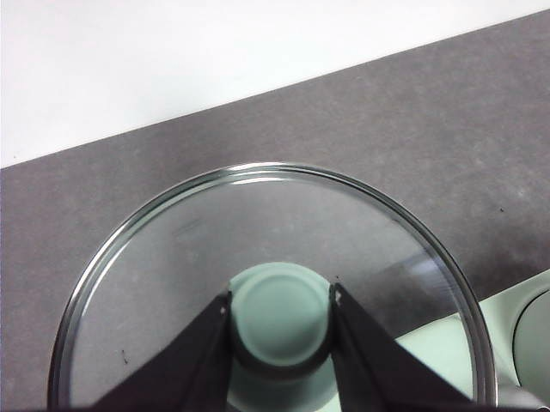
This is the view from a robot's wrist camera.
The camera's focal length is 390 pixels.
Which of point (380, 137) and point (363, 265) is at the greater distance from the camera?
1. point (380, 137)
2. point (363, 265)
=> 1
Give me the depth of point (4, 31).
1. 76.3 centimeters
2. 35.6 centimeters
=> 2
I'd like to know the distance between point (81, 118) and point (380, 137).
1. 72.6 centimeters
2. 139.3 centimeters
3. 19.7 centimeters
4. 37.8 centimeters
=> 4
